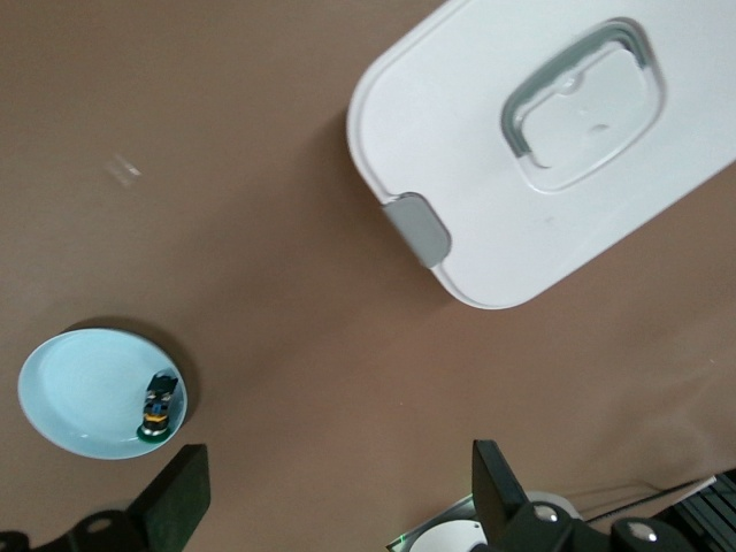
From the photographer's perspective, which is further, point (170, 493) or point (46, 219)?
point (46, 219)

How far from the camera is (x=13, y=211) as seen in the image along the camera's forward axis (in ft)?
1.51

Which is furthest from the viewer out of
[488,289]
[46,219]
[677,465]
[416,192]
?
[677,465]

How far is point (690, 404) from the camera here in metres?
0.66

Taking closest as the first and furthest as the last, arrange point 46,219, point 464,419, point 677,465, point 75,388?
point 46,219 < point 75,388 < point 464,419 < point 677,465

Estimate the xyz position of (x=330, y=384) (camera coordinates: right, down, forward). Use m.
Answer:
(-0.053, 0.135, 0.581)

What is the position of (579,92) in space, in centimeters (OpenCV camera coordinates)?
(15.7, -14.3, 33.5)

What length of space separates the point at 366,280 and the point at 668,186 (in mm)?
313

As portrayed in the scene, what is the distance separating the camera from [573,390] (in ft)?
2.07

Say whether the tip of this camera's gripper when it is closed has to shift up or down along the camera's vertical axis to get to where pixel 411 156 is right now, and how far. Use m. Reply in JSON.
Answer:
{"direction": "up", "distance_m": 0.156}

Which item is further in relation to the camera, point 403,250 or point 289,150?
point 403,250

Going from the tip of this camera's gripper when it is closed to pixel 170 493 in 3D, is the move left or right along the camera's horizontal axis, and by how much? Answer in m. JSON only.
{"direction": "left", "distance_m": 0.045}

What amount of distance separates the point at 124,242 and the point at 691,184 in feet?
1.81

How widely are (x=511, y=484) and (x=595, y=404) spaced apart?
61.1cm

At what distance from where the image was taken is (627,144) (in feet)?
1.16

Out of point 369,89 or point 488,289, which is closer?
point 369,89

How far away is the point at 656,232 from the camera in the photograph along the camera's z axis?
555 millimetres

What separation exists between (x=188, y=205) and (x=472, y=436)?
0.49 meters

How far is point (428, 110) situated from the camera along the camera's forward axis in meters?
0.33

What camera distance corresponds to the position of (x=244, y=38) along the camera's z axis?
0.43m

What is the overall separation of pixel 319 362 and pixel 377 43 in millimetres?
371

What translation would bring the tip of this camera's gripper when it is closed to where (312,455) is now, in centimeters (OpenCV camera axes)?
(-7.2, 18.1, 45.4)

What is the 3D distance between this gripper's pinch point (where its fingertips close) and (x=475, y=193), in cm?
24.9

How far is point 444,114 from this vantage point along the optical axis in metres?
0.33

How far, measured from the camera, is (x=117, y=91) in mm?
433

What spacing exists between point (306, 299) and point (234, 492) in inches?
12.38

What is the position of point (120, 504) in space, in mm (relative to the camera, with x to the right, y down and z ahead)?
(-347, 308, 610)
